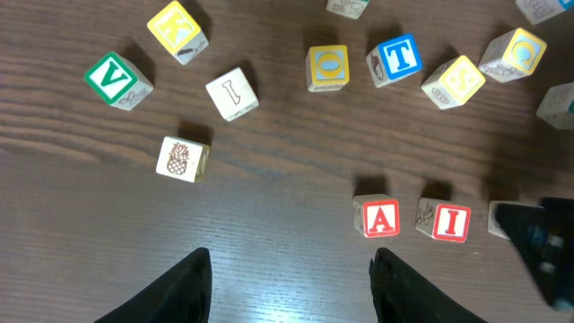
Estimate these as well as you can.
lateral gap from the jaws to the cube at (393,59) (cm; use signs: + is right): 8.3
camera depth of the cube at (393,59) (cm): 23.0
claw tip to the pineapple block at (182,161) distance (cm): 15.6
in-hand camera vertical offset from the gripper's centerline to the cube at (393,59) (cm; count up as positive): 4.4
